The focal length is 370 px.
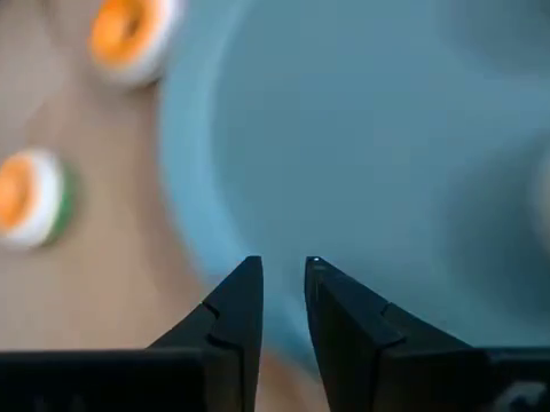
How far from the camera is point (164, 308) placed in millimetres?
147

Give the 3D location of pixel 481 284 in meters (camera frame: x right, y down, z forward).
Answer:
(0.056, 0.022, 0.105)

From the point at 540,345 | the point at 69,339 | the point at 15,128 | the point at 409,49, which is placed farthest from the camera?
the point at 15,128

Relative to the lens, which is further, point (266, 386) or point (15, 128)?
point (15, 128)

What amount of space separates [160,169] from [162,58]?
48 mm

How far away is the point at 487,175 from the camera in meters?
0.108

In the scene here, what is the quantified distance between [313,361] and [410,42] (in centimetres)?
10.7

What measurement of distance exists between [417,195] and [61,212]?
0.526ft

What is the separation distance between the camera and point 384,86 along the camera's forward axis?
0.124 m

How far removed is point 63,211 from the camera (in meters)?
0.176

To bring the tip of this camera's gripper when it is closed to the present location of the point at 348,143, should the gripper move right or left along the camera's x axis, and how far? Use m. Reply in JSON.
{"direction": "right", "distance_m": 0.021}

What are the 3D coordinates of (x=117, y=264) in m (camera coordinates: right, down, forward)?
(-0.070, 0.026, 0.160)

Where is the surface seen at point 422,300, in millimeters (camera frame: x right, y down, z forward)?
(42, 27, 110)

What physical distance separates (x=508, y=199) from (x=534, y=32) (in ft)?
0.159

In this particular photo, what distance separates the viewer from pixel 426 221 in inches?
4.44

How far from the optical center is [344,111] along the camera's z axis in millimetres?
128

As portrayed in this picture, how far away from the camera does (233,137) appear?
0.144 meters

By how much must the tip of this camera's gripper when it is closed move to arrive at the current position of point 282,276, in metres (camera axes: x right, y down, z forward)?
(-0.001, 0.005, 0.017)

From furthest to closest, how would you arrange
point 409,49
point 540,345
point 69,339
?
point 69,339 → point 409,49 → point 540,345

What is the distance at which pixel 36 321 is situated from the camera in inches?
6.92

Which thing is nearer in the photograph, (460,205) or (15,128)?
(460,205)

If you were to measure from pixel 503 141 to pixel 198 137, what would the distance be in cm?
10.4

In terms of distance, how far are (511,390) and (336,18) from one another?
130 millimetres

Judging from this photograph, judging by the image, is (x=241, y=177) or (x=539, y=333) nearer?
(x=539, y=333)

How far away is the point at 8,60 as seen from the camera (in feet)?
0.733

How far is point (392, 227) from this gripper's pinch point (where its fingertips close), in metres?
0.036

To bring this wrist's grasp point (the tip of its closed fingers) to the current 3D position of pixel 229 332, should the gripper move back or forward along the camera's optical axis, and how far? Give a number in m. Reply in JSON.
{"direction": "back", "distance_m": 0.047}
